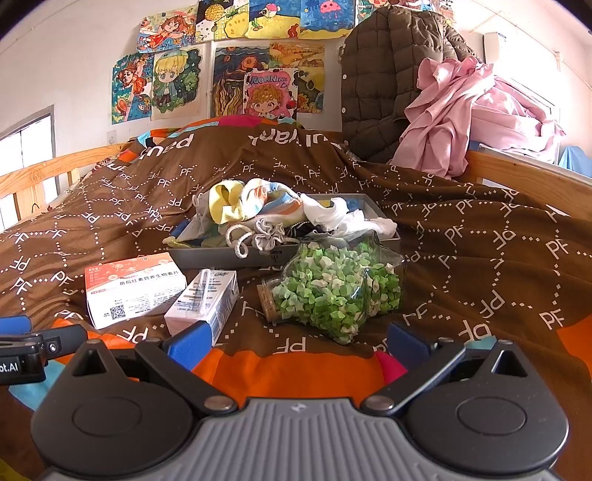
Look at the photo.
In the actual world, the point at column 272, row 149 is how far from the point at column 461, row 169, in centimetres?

Between the point at column 272, row 149 and the point at column 461, row 169, the distance is 51.2 cm.

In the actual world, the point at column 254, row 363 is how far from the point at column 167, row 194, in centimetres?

Between the point at column 254, row 363 and the point at column 167, row 194, the distance is 54.4 cm.

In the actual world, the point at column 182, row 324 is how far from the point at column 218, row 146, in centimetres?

Between the point at column 182, row 324 and the point at column 218, row 146, the distance is 64.6 cm.

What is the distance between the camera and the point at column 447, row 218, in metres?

The point at column 447, row 218 lies at roughly 0.381 m from the camera.

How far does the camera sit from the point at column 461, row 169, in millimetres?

Relative to the camera, the point at column 461, row 169 sits at a depth of 504 mm.

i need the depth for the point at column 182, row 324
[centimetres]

The distance between the lens and the point at column 182, row 324 is 26.6 cm.

